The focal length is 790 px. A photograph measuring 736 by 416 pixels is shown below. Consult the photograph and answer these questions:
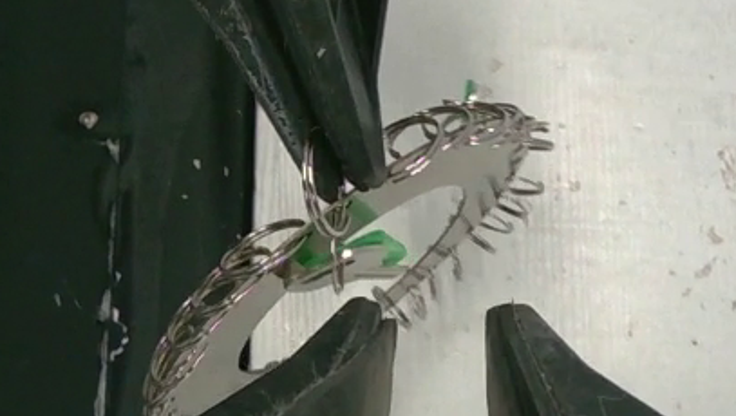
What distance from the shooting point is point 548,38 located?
379 mm

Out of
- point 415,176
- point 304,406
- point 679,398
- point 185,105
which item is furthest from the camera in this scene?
point 185,105

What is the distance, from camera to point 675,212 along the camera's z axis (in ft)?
1.164

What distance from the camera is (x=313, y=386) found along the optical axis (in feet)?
0.326

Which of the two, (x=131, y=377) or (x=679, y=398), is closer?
(x=679, y=398)

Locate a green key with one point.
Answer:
[357, 243]

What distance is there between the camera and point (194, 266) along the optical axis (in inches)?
14.84

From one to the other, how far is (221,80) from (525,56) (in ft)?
0.487

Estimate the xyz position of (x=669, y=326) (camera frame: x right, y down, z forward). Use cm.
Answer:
(13.8, 5.4, 34.5)

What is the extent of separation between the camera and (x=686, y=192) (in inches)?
14.02

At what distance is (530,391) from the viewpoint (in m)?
0.096

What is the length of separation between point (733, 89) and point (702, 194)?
0.180 feet

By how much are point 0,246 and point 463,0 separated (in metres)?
0.251

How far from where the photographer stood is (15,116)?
15.80 inches

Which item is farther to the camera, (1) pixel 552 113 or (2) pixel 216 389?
(1) pixel 552 113

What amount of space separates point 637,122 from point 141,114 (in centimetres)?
23.9

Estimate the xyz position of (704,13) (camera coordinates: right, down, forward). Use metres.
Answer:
(0.166, -0.096, 0.372)

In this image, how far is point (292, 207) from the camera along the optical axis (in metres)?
0.378
